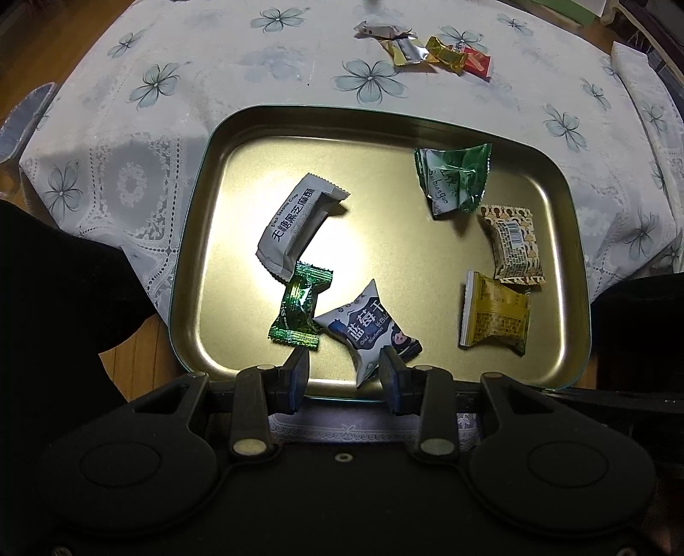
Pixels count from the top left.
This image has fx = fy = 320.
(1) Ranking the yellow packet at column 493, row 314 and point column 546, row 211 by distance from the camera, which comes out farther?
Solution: point column 546, row 211
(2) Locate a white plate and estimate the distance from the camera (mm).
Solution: No white plate in this image
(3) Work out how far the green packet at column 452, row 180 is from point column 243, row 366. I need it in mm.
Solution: 205
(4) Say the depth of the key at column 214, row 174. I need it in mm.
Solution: Not visible
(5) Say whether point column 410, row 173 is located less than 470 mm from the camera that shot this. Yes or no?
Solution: Yes
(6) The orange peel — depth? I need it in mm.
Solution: Not in the image
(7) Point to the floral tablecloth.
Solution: column 170, row 86
